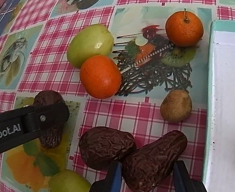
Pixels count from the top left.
Quick one: the surface at (x=36, y=8) or the brown kiwi-like fruit at (x=175, y=106), which is farther out from the camera? Reply in plain English.

Looks like the surface at (x=36, y=8).

Quick one: the small green fruit at (x=68, y=188) or the green apple at (x=90, y=44), which is farther out from the camera? Reply in plain English.

Looks like the green apple.

Quick one: the mandarin at (x=184, y=26) or the surface at (x=109, y=179), which is farther out from the camera? Reply in plain English.

Looks like the mandarin at (x=184, y=26).

Quick one: the surface at (x=14, y=100) or the surface at (x=152, y=54), which is farther out from the camera? Reply in plain English.

Looks like the surface at (x=14, y=100).

From the mandarin at (x=184, y=26), how far is the brown kiwi-like fruit at (x=175, y=106)? (in mm) Reply in plain English.

It comes to 74 mm.

In this picture, how far from the camera is the surface at (x=78, y=153)? (in mm) Reply in plain English.

Depth: 166 mm.

